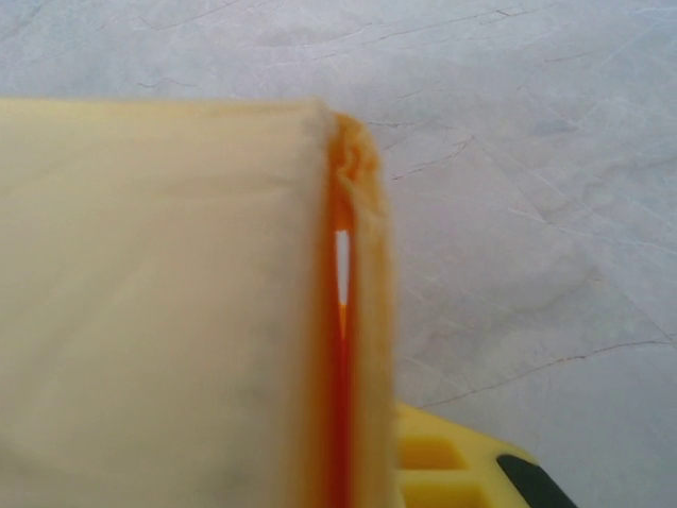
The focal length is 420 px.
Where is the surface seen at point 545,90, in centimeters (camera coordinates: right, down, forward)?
(7.5, -5.9, 15.1)

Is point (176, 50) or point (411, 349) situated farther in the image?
point (176, 50)

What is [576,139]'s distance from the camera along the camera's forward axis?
0.141 m

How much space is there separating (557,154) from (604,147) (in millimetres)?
15

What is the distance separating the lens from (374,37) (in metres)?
0.179

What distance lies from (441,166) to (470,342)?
0.062 meters

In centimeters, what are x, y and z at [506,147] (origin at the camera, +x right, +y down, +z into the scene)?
(5.8, -3.7, 14.5)

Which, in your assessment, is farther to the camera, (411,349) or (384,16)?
(384,16)

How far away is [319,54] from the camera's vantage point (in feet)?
0.594

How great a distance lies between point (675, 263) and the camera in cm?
11.9

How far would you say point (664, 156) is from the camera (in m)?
0.132

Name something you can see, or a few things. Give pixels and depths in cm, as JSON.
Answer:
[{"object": "box", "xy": [169, 318], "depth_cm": 11.5}]

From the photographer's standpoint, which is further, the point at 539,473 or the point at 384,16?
the point at 384,16

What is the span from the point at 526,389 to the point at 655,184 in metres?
0.076

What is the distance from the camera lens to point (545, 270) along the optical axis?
125 millimetres

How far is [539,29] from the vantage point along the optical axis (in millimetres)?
163

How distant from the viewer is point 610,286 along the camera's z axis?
0.120 metres

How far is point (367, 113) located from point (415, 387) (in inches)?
4.06
